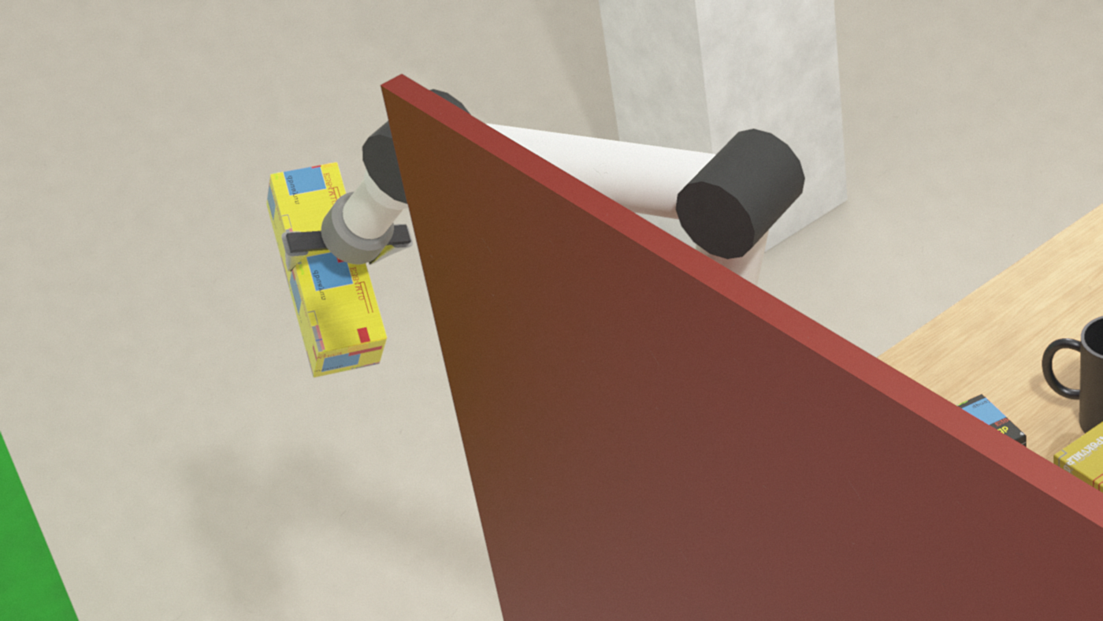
Query: Tell me the distance between the mug seen at <1089, 373> and the box seen at <324, 277>. Use a full sentence.
Result: The distance from the mug seen at <1089, 373> to the box seen at <324, 277> is 0.73 meters.
Query: What's the 3D distance the spot at pixel <637, 132> to the spot at pixel <370, 319>? Use a full sentence.
Result: The distance from the spot at pixel <637, 132> to the spot at pixel <370, 319> is 1.61 meters.
Query: What distance separates the spot at pixel <374, 280> from the spot at pixel <774, 153>? Use a full sentence.
Result: The direct distance between the spot at pixel <374, 280> and the spot at pixel <774, 153> works out to 2.13 meters.
Query: What's the camera's distance to the mug seen at <1089, 373>? Use a full sentence.
Result: Relative to the camera, the mug seen at <1089, 373> sits at a depth of 1.88 meters.
Query: What's the depth of the spot at pixel <774, 153> in this frame? Use a full sentence.
Result: Measured from the camera, the spot at pixel <774, 153> is 1.64 meters away.
Query: Distance of the spot at pixel <370, 319> from the lens? Use a full sentence.
Result: Measured from the camera, the spot at pixel <370, 319> is 2.02 meters away.
